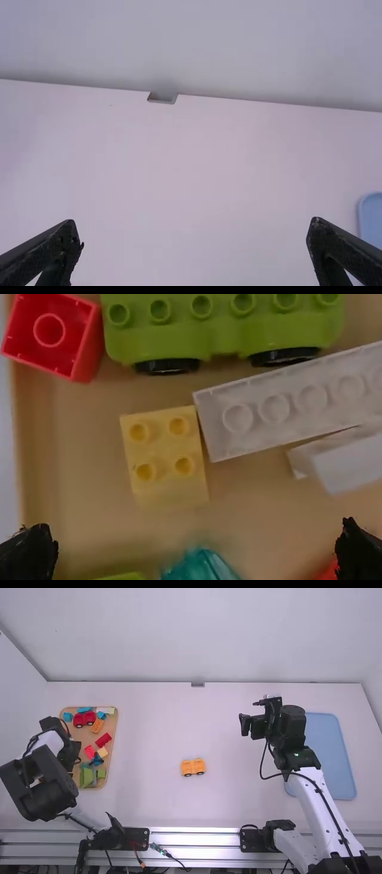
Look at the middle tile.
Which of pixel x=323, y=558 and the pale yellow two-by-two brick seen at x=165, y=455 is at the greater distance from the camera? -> pixel x=323, y=558
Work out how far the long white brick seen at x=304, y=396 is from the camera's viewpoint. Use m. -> Approximately 0.126 m.
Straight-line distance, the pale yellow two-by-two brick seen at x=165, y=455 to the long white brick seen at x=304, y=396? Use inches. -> Around 2.6 in, point to point.
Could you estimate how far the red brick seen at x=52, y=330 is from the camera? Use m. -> Roughly 0.124 m from the viewpoint.
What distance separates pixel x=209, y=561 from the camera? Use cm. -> Pixel x=209, y=561 sits about 14.4 cm away.
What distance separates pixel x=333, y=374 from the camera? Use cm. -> Its depth is about 12.5 cm.
